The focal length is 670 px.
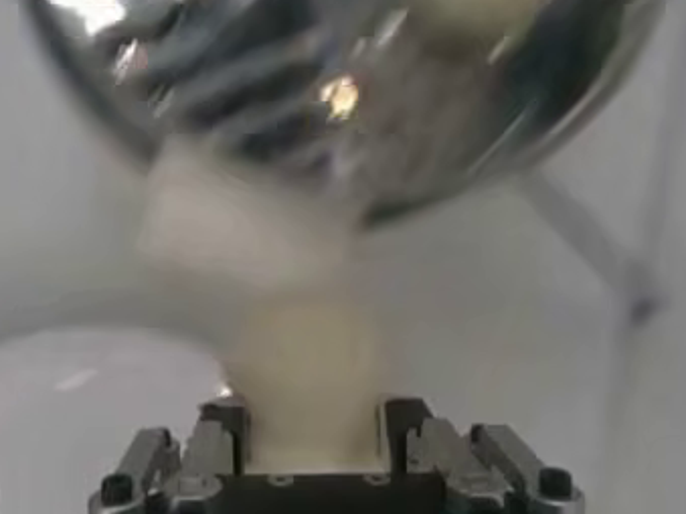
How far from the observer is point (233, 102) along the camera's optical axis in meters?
0.317

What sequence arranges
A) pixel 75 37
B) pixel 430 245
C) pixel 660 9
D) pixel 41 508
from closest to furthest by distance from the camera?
1. pixel 75 37
2. pixel 41 508
3. pixel 430 245
4. pixel 660 9

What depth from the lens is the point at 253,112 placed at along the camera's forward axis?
319mm

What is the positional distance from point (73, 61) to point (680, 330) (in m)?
0.481

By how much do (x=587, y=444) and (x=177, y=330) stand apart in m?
0.317

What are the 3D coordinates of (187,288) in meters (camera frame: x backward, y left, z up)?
(-0.443, 0.106, -0.021)

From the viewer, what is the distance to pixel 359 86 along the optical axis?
0.335 meters

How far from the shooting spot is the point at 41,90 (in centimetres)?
42.9

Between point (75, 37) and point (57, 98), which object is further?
point (57, 98)

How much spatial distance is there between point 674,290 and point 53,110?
484 millimetres

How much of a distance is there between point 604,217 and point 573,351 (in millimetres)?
107

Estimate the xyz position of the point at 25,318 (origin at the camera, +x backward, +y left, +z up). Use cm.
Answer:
(-41.2, 20.5, -4.0)

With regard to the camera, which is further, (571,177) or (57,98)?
(571,177)

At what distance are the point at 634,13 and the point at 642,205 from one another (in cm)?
26.5

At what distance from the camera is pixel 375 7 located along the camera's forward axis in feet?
1.118

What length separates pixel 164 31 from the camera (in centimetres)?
31.0

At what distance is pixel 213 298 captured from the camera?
447mm

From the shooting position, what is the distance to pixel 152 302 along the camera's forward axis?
17.14 inches

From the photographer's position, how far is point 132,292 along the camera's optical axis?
17.03 inches

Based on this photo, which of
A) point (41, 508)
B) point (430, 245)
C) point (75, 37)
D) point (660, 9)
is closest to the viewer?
point (75, 37)

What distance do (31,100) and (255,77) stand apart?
0.642ft

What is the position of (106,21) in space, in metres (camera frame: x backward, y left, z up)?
(-0.302, 0.111, 0.110)

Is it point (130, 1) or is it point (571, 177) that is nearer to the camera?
point (130, 1)
